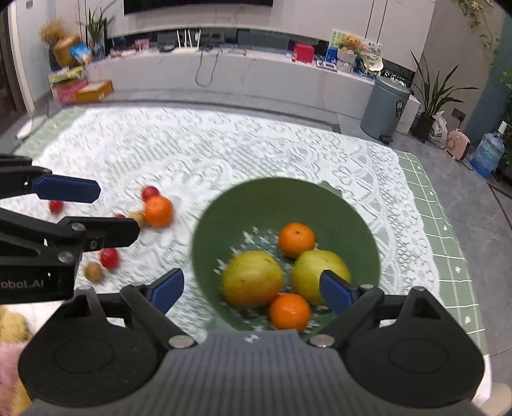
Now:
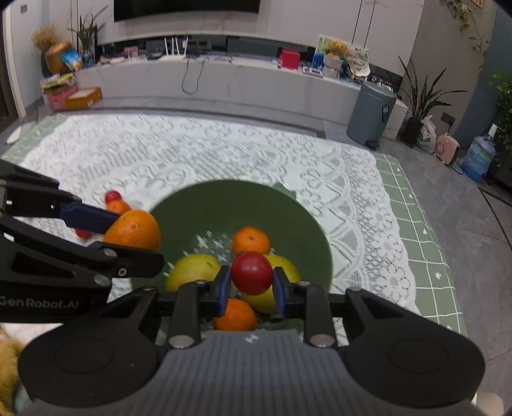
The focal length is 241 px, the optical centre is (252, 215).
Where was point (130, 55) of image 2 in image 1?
[141, 48]
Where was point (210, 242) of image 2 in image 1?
[256, 238]
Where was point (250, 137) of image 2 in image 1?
[280, 133]
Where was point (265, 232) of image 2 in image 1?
[311, 227]
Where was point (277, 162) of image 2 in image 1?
[310, 158]
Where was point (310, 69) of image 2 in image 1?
[324, 63]
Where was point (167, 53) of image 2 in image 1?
[179, 46]
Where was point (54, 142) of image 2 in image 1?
[75, 136]
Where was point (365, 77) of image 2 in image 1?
[378, 72]
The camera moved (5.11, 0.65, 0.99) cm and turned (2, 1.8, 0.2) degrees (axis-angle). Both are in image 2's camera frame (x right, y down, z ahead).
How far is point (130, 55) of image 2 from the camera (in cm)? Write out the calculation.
Same point in image 1: (141, 48)
Lens distortion: too large to triangulate
Depth ~ 156.5 cm
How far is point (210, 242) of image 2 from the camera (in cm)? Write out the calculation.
Same point in image 1: (256, 238)
Lens distortion: small
With the camera's turn undone = (256, 238) rotated by (-2, -1.8, -0.2) degrees = (249, 247)
Parallax in x = 249 - 210 = 39 px
Pixels from centre = 249 - 252 = -3 px
Depth = (focal length * move right - pixels from centre * move ahead) / parallax = (241 * 5.11 - (-3) * 0.99) / 39 = (1231.51 - (-2.97)) / 39 = 1234.48 / 39 = 31.7 cm
